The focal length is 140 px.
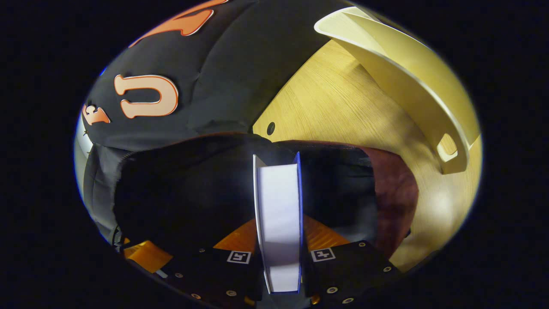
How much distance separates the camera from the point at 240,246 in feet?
0.266

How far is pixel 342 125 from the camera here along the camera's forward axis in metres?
0.266

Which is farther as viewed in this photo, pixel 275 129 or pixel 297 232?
pixel 275 129

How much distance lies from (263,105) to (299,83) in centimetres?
19.6

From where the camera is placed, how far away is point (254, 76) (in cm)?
37.7

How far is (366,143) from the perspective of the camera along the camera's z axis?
218 millimetres

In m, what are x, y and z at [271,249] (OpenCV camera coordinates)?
(-0.003, 0.086, 0.093)

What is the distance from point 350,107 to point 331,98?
66mm

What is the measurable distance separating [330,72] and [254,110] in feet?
1.187

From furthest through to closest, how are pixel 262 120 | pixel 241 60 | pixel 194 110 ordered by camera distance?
1. pixel 262 120
2. pixel 194 110
3. pixel 241 60

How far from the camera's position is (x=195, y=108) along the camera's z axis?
1.450 ft

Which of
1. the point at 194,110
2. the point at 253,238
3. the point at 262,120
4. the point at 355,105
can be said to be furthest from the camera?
the point at 262,120

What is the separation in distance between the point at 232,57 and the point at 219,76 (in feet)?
0.272

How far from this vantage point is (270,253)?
92 mm

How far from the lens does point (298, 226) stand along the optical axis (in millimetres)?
98

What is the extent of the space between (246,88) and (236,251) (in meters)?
0.497

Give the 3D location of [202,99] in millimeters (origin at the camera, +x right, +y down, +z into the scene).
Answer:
(-263, -239, 409)

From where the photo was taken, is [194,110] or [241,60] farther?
[194,110]

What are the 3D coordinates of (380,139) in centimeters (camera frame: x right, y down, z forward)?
(18.7, -3.8, 19.4)

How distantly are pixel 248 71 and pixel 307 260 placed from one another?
0.490 meters

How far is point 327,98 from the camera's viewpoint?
30.3 centimetres

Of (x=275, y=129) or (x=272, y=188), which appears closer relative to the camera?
(x=272, y=188)

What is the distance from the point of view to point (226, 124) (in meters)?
0.592
